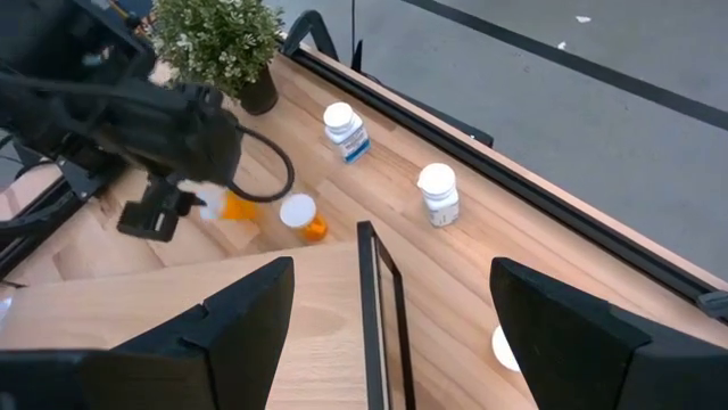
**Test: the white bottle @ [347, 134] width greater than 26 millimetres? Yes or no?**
Yes

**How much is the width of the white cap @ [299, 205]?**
45 millimetres

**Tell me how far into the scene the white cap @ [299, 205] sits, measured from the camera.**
460 millimetres

